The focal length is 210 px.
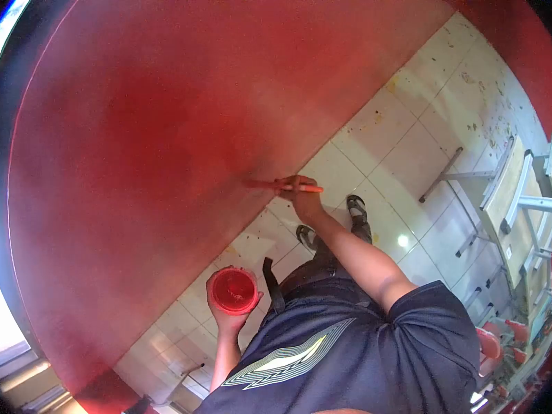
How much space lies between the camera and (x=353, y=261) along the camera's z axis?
1.352 feet

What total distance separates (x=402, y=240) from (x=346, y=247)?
107.2 cm

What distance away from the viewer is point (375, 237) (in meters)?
1.26

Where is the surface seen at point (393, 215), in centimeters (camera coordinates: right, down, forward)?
(75.8, 5.6, 122.6)

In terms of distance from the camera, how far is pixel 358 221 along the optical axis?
1.27 metres

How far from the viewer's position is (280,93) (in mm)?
963

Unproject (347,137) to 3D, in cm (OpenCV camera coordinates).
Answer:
(45.8, -44.0, 125.3)

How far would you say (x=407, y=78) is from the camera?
1.12 m

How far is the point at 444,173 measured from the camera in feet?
3.66

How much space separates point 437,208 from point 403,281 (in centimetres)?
119.3

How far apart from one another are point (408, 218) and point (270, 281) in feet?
3.67

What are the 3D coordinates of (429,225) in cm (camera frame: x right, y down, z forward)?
(105.5, 12.6, 117.2)

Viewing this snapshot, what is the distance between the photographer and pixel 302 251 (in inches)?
53.97

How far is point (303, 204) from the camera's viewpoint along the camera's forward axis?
46.0 cm

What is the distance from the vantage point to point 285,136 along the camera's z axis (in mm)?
1103
